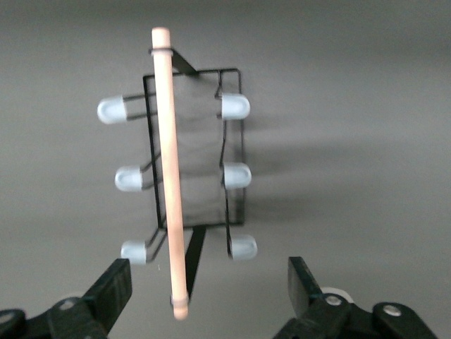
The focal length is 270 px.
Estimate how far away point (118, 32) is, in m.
0.367
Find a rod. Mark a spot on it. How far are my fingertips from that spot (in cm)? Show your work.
Where the fingertips would meet: at (210, 276), depth ≈ 16.4 cm
Rod: at (169, 170), depth ≈ 22.4 cm
Ahead = object depth - fingertip depth = 22.4 - 16.4 = 6.0 cm
Right of the fingertips ≈ -3.7 cm
Down from the fingertips ≈ -6.4 cm
Total distance = √(ahead² + right² + down²) = √(6.0² + (-3.7)² + (-6.4)²) = 9.5 cm
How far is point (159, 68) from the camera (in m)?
0.207
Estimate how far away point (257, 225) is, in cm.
42.5
